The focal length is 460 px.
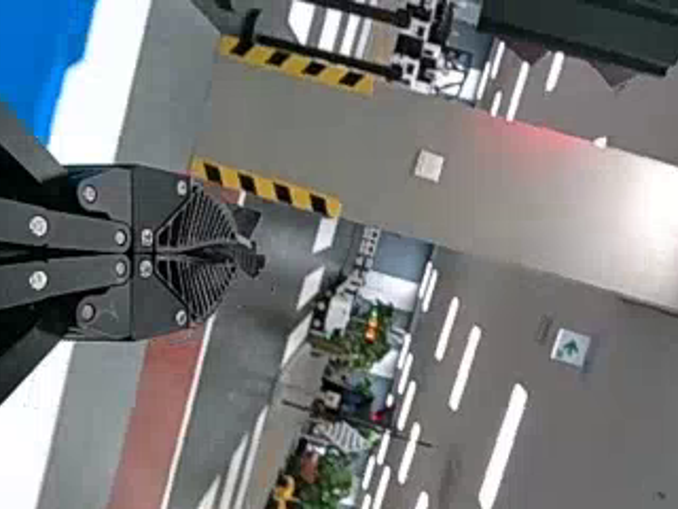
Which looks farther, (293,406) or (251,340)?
(293,406)

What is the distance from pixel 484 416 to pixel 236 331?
278.2 centimetres

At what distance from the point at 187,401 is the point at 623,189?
288.1 centimetres

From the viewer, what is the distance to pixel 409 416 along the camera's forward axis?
287.56 inches

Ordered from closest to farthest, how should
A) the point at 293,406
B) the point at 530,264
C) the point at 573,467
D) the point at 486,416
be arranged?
the point at 530,264, the point at 573,467, the point at 486,416, the point at 293,406

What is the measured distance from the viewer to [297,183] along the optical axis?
2.269 m

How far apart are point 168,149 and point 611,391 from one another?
2.806 meters

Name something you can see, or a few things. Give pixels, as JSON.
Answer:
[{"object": "packet", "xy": [251, 242]}]

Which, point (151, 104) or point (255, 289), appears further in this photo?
point (255, 289)

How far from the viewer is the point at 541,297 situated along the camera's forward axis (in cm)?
413.5

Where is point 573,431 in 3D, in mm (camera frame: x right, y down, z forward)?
(1598, 1212, 2984)

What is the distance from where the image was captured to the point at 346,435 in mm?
7502

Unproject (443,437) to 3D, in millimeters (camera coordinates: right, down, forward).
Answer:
(1421, 2477, 6079)

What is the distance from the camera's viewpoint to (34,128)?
13.53 inches

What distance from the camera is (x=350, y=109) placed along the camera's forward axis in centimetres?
222.3

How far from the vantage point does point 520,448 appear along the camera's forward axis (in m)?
3.717

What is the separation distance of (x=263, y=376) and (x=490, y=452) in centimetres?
248.2

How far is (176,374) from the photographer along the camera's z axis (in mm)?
3110
